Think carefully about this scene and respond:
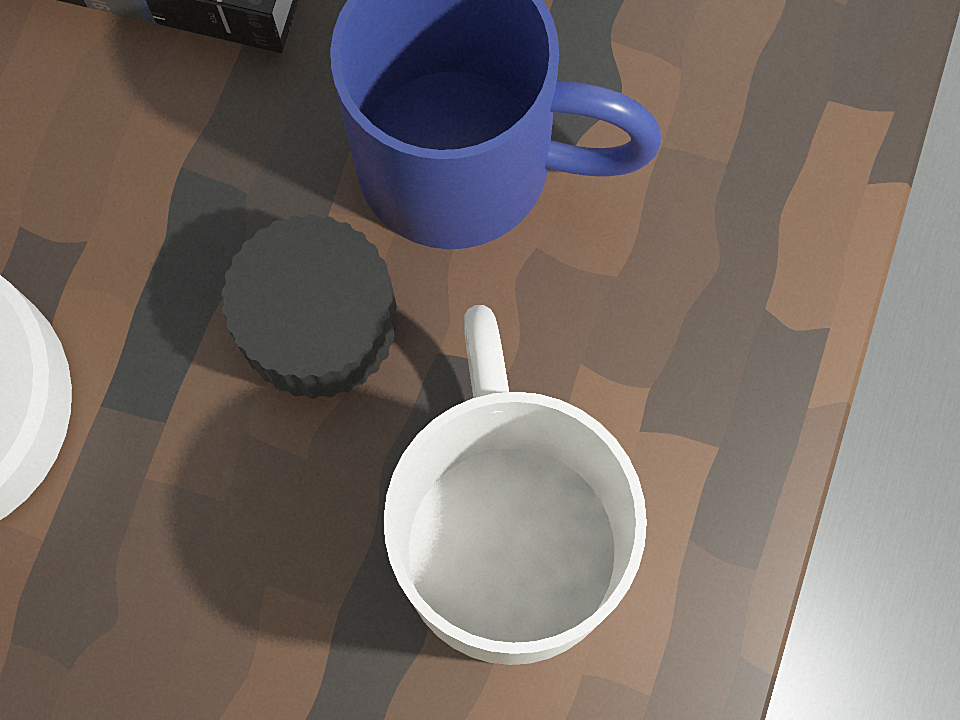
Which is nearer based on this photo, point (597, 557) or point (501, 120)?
point (597, 557)

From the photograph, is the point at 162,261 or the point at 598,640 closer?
the point at 598,640

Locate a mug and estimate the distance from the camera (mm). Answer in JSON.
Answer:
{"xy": [513, 517], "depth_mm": 495}

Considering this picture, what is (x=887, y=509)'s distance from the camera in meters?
1.37

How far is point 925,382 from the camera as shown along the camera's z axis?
1.40m

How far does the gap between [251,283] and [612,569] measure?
0.15 meters

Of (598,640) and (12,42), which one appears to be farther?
(12,42)

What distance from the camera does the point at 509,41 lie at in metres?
0.50

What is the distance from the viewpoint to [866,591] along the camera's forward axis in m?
1.35

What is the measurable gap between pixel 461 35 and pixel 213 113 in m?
0.10

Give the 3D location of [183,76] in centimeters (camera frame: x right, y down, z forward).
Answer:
(-11.0, -10.5, 54.0)

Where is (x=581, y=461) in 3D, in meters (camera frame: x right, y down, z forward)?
(0.033, 0.033, 0.477)

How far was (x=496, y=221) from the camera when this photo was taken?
506 millimetres

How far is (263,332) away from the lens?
483 millimetres

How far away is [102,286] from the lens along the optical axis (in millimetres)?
521

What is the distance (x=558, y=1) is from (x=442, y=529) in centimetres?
20.4

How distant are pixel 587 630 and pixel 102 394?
0.20m

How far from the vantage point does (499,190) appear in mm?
478
